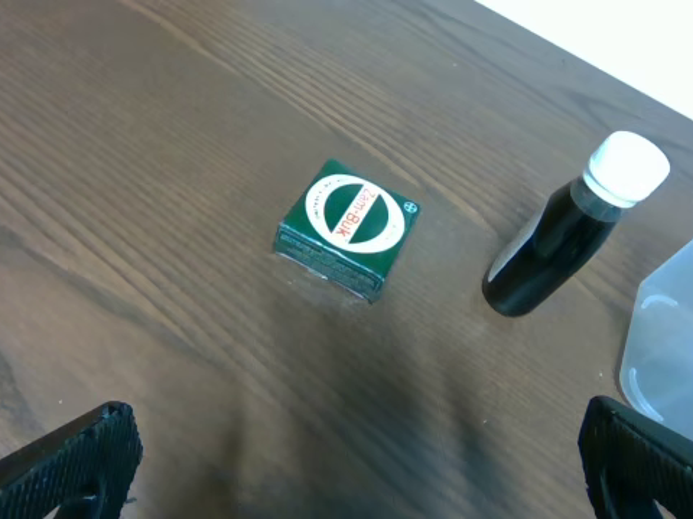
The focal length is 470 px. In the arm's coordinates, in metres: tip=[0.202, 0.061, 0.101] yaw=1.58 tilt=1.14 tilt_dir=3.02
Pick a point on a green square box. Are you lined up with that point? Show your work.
Green square box: pixel (345, 228)
Spot straight below the gripper: below the image
Error right in the image ≈ 0.023 m
Error up in the image ≈ 0.135 m
Image right, in the arm's axes = (cos(yaw), sin(yaw)) = (cos(1.58), sin(1.58)) = (-0.009, 1.000)
Image up, in the arm's axes = (-sin(yaw), cos(yaw)) = (-1.000, -0.009)
Move = error right × image right + error up × image up = 0.023 × (-0.009, 1.000) + 0.135 × (-1.000, -0.009) = (-0.135, 0.022) m
Goal = tip + move = (0.202, 0.061) + (-0.135, 0.022) = (0.067, 0.083) m
Length of the move = √((-0.135)² + 0.022²) = 0.137 m
Lined up (within 0.02 m)? 0.137 ≥ 0.02, so no
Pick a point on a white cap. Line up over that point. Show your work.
White cap: pixel (628, 167)
Spot straight below the gripper: below the image
Error right in the image ≈ 0.128 m
Error up in the image ≈ 0.125 m
Image right, in the arm's axes = (cos(yaw), sin(yaw)) = (cos(1.58), sin(1.58)) = (-0.009, 1.000)
Image up, in the arm's axes = (-sin(yaw), cos(yaw)) = (-1.000, -0.009)
Move = error right × image right + error up × image up = 0.128 × (-0.009, 1.000) + 0.125 × (-1.000, -0.009) = (-0.126, 0.127) m
Goal = tip + move = (0.202, 0.061) + (-0.126, 0.127) = (0.076, 0.188) m
Length of the move = √((-0.126)² + 0.127²) = 0.179 m
Already lined up (within 0.02 m)? 0.179 ≥ 0.02, so no
